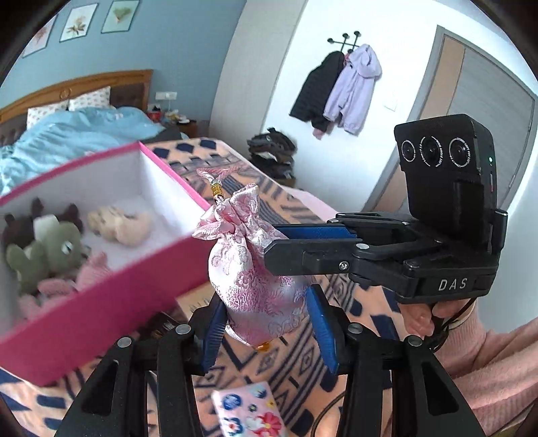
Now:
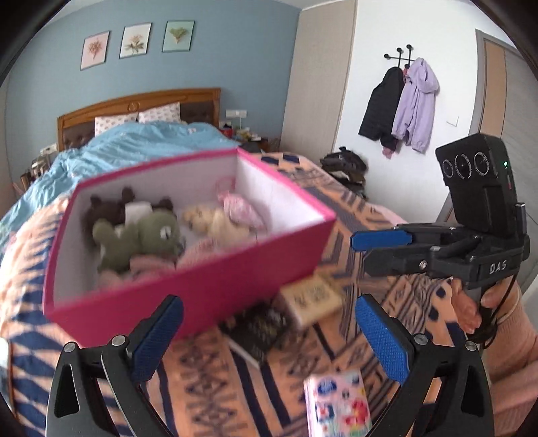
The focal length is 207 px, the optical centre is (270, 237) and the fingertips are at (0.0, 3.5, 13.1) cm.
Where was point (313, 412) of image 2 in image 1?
[224, 426]
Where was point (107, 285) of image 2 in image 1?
[25, 313]
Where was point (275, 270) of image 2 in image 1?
[170, 279]
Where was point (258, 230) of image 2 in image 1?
[157, 235]
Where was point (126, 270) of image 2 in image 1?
[39, 293]
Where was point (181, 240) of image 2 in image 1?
[86, 251]
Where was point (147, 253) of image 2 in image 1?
[53, 274]
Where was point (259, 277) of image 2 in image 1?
[154, 289]
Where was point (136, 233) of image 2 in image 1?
[42, 252]
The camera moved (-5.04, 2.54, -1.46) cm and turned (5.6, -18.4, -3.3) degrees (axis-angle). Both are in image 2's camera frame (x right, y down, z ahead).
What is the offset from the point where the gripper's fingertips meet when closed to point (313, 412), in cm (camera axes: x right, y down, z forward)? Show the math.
Same point in image 1: (224, 426)
Lens distortion: too large to triangulate
Depth ≈ 12.8 cm
Right of the camera ≈ 3.7 cm
Down from the camera ≈ 15.1 cm
Offset = (right, down, depth) − fingertips = (3.7, 15.1, 12.8) − (0.0, 3.5, 13.1) = (3.7, 11.6, -0.3) cm
Is that point where the fingertips would close? no
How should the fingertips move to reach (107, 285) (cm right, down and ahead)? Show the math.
Same point in image 1: (25, 313)
Lens distortion: too large to triangulate
Depth ≈ 17.3 cm
Right of the camera ≈ -18.3 cm
Down from the camera ≈ 5.4 cm
Offset = (right, down, depth) − fingertips = (-18.3, 5.4, 17.3) − (0.0, 3.5, 13.1) = (-18.3, 1.9, 4.2) cm
Is that point where the fingertips would close? no
